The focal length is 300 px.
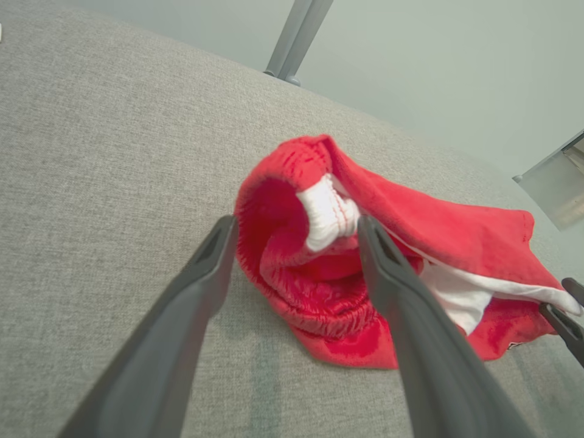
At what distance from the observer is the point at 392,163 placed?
31.7 cm

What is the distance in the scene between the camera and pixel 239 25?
0.555 m

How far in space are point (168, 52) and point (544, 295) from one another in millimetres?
329

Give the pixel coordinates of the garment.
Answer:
(446, 231)

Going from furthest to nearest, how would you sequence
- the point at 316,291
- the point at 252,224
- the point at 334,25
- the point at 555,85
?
the point at 555,85, the point at 334,25, the point at 316,291, the point at 252,224

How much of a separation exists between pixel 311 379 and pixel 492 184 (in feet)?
1.435

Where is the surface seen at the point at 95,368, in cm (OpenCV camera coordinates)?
(-7.3, 5.5, 10.8)

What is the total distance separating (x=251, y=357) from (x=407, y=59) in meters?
0.724

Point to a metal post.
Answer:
(298,37)

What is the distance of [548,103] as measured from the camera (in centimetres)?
76.1

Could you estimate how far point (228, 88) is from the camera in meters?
0.256

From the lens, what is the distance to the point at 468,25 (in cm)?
60.4

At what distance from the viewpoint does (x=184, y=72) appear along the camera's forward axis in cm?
24.1

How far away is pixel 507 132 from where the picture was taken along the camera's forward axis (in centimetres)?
83.0

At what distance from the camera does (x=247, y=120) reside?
0.238 metres

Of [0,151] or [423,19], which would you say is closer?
[0,151]

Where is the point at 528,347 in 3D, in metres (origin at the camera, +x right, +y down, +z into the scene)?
(0.192, 0.105, 0.239)

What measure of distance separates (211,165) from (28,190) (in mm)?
93

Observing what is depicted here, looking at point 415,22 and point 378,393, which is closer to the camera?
point 378,393
